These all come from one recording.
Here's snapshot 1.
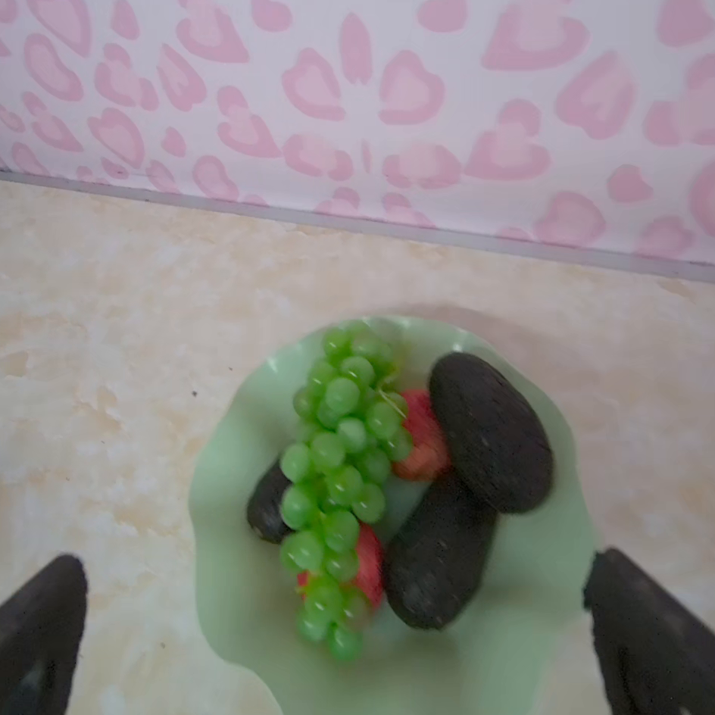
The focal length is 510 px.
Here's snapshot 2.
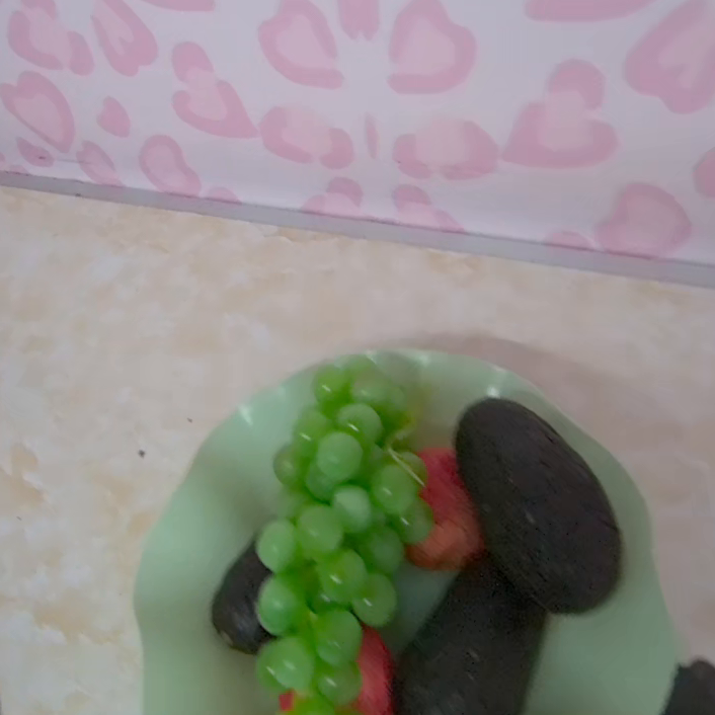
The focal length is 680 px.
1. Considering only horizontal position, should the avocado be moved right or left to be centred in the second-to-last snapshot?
Left.
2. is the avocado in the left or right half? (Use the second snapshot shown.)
Right.
